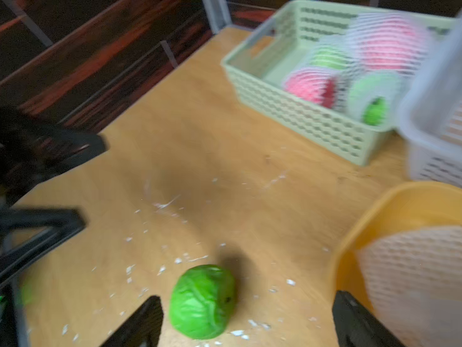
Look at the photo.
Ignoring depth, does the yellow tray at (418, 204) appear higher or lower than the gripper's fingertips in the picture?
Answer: Higher
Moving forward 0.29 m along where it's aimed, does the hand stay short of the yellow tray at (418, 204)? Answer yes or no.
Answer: No
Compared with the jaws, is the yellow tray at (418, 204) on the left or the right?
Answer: right
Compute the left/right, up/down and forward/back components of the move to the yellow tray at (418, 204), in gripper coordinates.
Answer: 0.181 m to the right, 0.027 m down and 0.127 m forward
